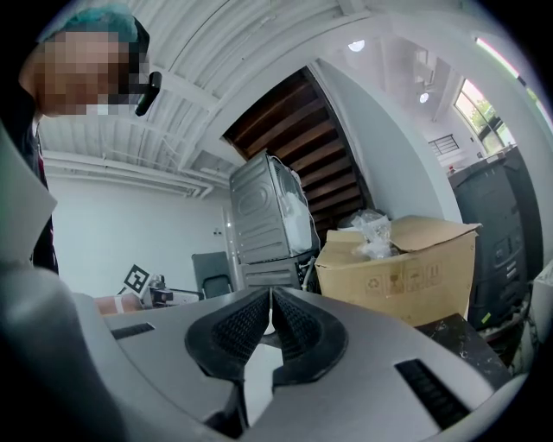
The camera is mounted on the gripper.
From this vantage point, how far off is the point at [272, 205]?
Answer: roughly 902 millimetres
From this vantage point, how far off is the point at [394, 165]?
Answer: roughly 706 millimetres
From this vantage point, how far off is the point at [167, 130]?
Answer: roughly 1227 millimetres
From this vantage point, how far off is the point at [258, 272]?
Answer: roughly 917 millimetres
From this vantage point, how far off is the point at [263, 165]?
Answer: roughly 972 millimetres
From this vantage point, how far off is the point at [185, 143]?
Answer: roughly 1534 millimetres
